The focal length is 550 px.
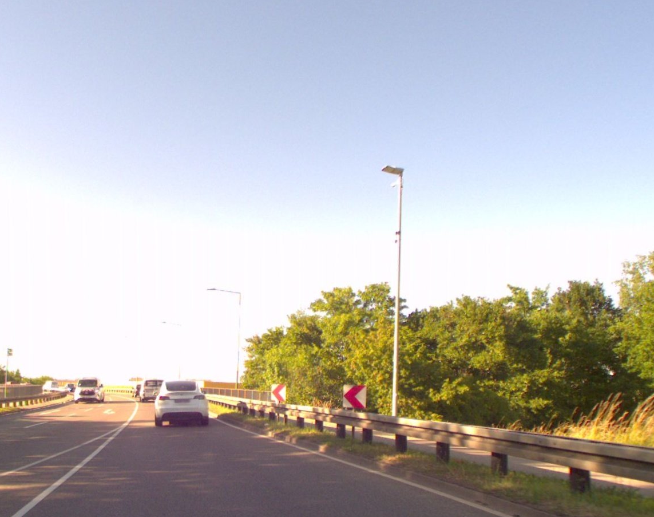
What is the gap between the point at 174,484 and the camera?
7.61 m

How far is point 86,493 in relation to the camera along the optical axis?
267 inches

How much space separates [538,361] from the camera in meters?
39.4

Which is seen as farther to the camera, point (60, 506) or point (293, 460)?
point (293, 460)

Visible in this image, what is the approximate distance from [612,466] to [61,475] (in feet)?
24.4

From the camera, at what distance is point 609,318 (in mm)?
55927

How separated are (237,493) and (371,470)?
2.97m

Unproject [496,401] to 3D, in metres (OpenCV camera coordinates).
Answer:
(8.45, 7.46, 31.25)

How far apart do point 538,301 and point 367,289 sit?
48.5 ft

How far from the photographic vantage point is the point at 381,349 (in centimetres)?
2889

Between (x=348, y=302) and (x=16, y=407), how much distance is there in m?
25.1

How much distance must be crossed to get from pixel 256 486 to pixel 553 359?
112ft

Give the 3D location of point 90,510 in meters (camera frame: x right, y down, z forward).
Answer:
(-2.80, 2.93, 5.85)

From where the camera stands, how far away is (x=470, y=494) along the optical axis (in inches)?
293

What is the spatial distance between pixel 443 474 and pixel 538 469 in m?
2.35

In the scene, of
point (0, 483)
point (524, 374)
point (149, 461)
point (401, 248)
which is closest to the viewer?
point (0, 483)

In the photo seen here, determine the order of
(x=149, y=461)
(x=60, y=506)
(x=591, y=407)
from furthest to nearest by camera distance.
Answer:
(x=591, y=407) > (x=149, y=461) > (x=60, y=506)

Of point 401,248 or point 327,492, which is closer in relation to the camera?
point 327,492

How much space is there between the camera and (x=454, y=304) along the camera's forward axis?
41523 mm

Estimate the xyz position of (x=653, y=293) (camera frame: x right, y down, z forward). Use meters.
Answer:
(20.03, 2.87, 42.66)

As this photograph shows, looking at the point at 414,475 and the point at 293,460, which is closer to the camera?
the point at 414,475

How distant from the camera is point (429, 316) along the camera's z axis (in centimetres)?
4114

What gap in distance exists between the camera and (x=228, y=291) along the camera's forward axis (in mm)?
43046
